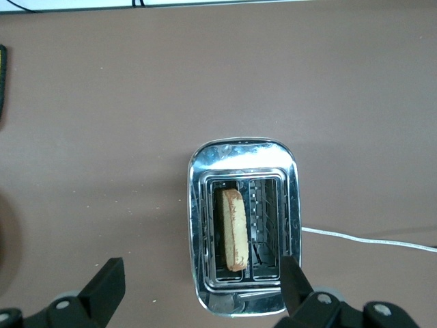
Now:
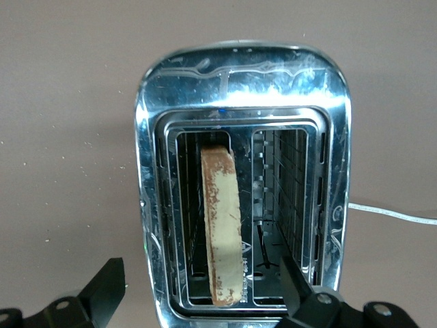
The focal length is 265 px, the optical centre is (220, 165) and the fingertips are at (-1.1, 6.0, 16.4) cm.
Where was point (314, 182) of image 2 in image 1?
[282, 206]
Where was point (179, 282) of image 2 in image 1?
[210, 268]
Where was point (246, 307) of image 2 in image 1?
[249, 281]
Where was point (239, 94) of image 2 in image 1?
[242, 162]
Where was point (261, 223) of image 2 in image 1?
[255, 244]
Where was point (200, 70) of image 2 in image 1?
[223, 151]
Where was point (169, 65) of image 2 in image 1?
[208, 149]
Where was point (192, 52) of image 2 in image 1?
[219, 142]
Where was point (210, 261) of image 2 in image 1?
[232, 242]
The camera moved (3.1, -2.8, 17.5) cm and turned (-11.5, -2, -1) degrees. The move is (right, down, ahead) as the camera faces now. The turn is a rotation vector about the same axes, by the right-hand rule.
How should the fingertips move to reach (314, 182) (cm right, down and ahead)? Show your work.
Same point in image 1: (282, 206)
Lens distortion: small
Without the rotation = (282, 206) rotated by (11.5, 2, 1) degrees = (291, 154)
Disparity in y = 154 - 182 = -28 px
Pixels from centre = 154 - 165 = -11 px
Depth = (focal length · move down - pixels from centre · move ahead) / disparity = (265 · (-2.8) - (-11) · 17.5) / (-28) = (-742 - (-192.5)) / (-28) = -549.5 / (-28) = 19.6 cm
Right of the camera = (x - centre x) · depth / focal length = (314 - 220) · 19.6 / 265 = 7.0 cm
Down from the camera = (y - centre y) · depth / focal length = (182 - 165) · 19.6 / 265 = 1.3 cm
Offset = (right, down, depth) - fingertips = (7.0, 1.3, 19.6) - (-1.1, 6.0, 16.4) = (8.1, -4.7, 3.2) cm
Is that point where the fingertips would close? no
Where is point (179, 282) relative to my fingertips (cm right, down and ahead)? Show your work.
Same point in image 1: (210, 268)
Lens distortion: small
Without the rotation = (210, 268) rotated by (11.5, 2, 1) degrees = (218, 210)
Disparity in y = 210 - 282 = -72 px
Pixels from centre = 210 - 165 = 45 px
Depth = (focal length · move down - pixels from centre · move ahead) / disparity = (265 · (-2.8) - 45 · 17.5) / (-72) = (-742 - 787.5) / (-72) = -1529.5 / (-72) = 21.2 cm
Right of the camera = (x - centre x) · depth / focal length = (179 - 220) · 21.2 / 265 = -3.3 cm
Down from the camera = (y - centre y) · depth / focal length = (282 - 165) · 21.2 / 265 = 9.4 cm
Offset = (right, down, depth) - fingertips = (-3.3, 9.4, 21.2) - (-1.1, 6.0, 16.4) = (-2.2, 3.4, 4.8) cm
Is that point where the fingertips would close? no
